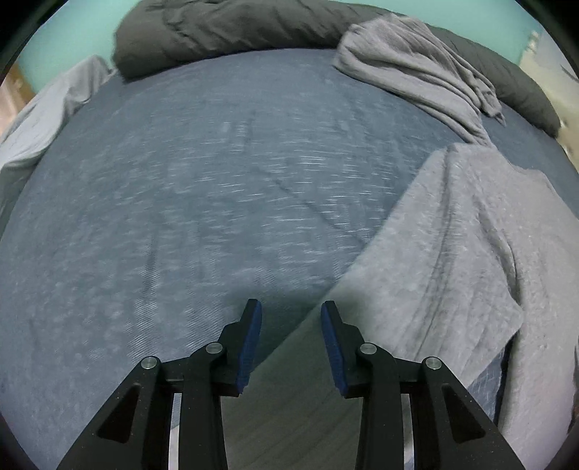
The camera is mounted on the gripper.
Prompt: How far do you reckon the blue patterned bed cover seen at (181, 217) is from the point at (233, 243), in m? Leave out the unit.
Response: 0.055

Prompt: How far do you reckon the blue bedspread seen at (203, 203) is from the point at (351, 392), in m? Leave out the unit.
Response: 0.171

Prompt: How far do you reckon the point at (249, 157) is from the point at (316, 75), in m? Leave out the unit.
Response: 0.237

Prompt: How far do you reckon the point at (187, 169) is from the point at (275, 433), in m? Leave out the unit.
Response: 0.229

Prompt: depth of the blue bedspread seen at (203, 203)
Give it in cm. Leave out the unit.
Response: 17.5

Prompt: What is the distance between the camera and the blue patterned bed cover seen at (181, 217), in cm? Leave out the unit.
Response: 16.9

